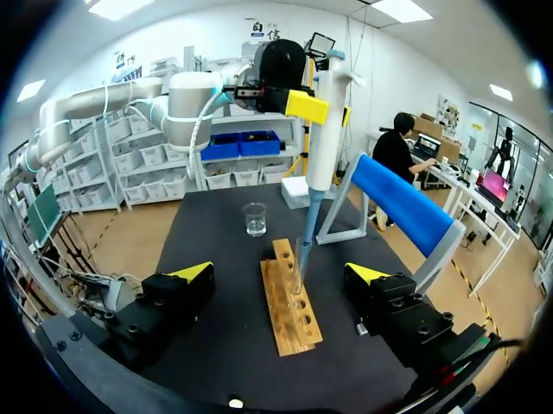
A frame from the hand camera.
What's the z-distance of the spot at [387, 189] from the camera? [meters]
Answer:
0.294 meters
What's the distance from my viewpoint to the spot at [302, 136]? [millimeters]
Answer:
2198 millimeters
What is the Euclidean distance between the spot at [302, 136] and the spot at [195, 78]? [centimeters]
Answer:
208.2 centimeters
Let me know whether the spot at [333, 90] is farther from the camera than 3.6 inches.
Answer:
yes
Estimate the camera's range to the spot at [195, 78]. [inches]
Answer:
10.0 inches
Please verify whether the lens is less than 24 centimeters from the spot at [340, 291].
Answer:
no
